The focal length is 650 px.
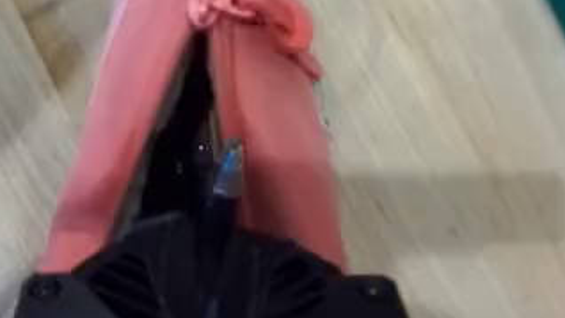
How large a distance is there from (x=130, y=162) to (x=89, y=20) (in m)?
0.103

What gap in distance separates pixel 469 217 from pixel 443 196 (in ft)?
0.046

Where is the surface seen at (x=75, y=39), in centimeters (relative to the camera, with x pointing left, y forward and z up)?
(9.0, 27.7, 5.2)

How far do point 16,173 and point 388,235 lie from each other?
0.162m

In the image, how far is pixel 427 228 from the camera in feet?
0.917

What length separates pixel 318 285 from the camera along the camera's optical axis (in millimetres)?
150

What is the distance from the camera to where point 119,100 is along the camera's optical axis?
8.38 inches

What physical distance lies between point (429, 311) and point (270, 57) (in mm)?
133

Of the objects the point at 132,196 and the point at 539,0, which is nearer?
the point at 132,196

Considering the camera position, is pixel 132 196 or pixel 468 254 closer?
pixel 132 196

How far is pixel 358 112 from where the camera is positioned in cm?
28.1

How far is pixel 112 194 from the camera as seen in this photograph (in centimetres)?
20.2

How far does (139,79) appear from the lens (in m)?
0.209

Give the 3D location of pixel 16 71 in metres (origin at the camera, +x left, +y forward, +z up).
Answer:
(0.116, 0.275, 0.038)

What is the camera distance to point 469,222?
0.280 meters

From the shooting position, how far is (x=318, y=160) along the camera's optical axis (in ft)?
0.727

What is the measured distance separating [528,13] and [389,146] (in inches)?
3.11

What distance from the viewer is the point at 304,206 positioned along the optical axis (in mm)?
212

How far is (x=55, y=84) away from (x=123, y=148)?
0.091 metres

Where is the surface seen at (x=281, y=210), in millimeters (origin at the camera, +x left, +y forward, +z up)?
(1, 206, -16)
